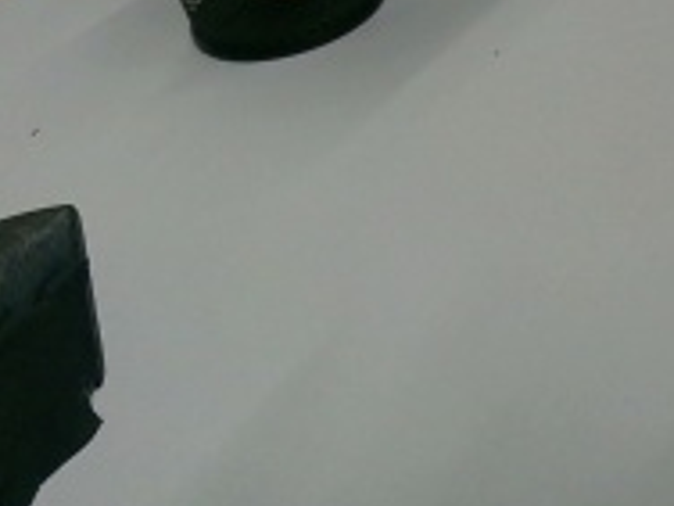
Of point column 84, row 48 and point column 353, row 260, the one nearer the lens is point column 353, row 260.
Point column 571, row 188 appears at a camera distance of 21.0 centimeters.
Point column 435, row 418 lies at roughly 16.7 centimeters from the camera.
